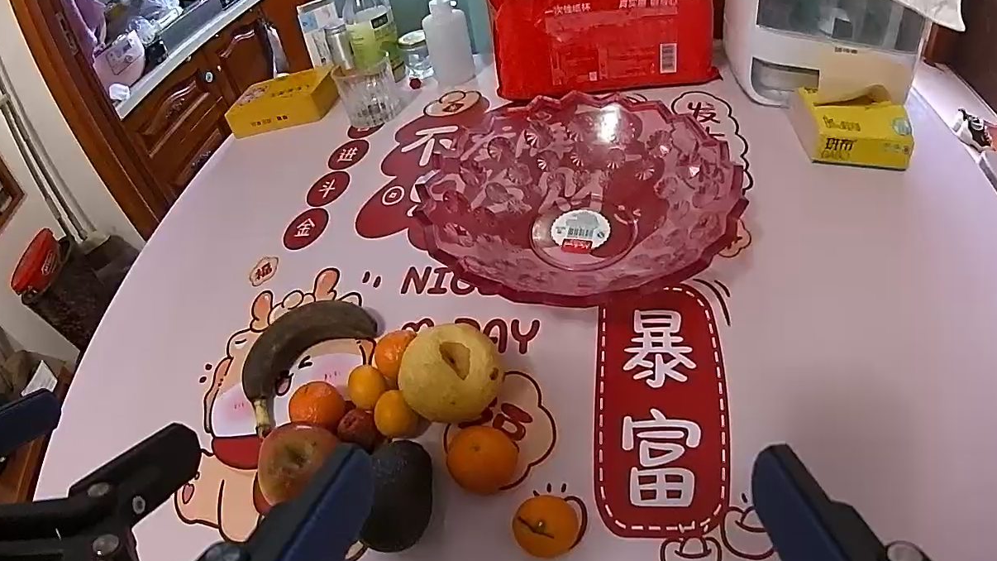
1. how far between the avocado @ [402, 467] and the yellow tissue box @ [296, 98]
Use centimetres. Just the number.
60.3
2. Before I do anything, I need to know how wide the small orange @ [479, 456] is. Use centimetres. Just the number.
4.5
3. Who's closer to the camera, the yellow tissue box @ [296, 98] or the avocado?
avocado
4. What is the true 3D distance from the small orange @ [479, 456] to the red apple @ [296, 448]? Use centimetres. Just the number.
12.2
